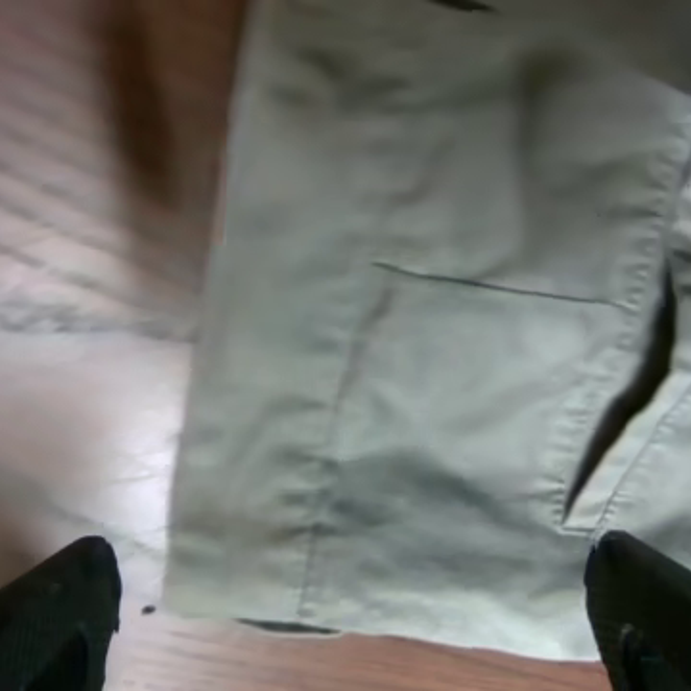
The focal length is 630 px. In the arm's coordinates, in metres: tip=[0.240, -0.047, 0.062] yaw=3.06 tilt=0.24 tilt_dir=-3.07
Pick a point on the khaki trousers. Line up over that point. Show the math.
Khaki trousers: pixel (505, 346)
Spot straight below the gripper: (281, 361)
Error right in the picture ≈ 0.063 m
Error up in the picture ≈ -0.001 m
Picture right, in the arm's axes = (cos(yaw), sin(yaw)) = (cos(3.06), sin(3.06)) = (-0.997, 0.082)
Picture up, in the arm's axes = (-sin(yaw), cos(yaw)) = (-0.082, -0.997)
Move = error right × picture right + error up × picture up = 0.063 × (-0.997, 0.082) + (-0.001) × (-0.082, -0.997) = (-0.063, 0.006) m
Target = tip + move = (0.240, -0.047) + (-0.063, 0.006) = (0.177, -0.041) m
Distance to move = √((-0.063)² + 0.006²) = 0.063 m
Lined up before moving (within 0.02 m)? 0.063 ≥ 0.02, so no
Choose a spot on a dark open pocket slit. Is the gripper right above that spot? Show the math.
Dark open pocket slit: pixel (628, 415)
Spot straight below the gripper: (281, 361)
Error right in the picture ≈ 0.108 m
Error up in the picture ≈ -0.028 m
Picture right, in the arm's axes = (cos(yaw), sin(yaw)) = (cos(3.06), sin(3.06)) = (-0.997, 0.082)
Picture up, in the arm's axes = (-sin(yaw), cos(yaw)) = (-0.082, -0.997)
Move = error right × picture right + error up × picture up = 0.108 × (-0.997, 0.082) + (-0.028) × (-0.082, -0.997) = (-0.105, 0.037) m
Target = tip + move = (0.240, -0.047) + (-0.105, 0.037) = (0.135, -0.010) m
Distance to move = √((-0.105)² + 0.037²) = 0.111 m
Lined up (within 0.02 m)? 0.111 ≥ 0.02, so no
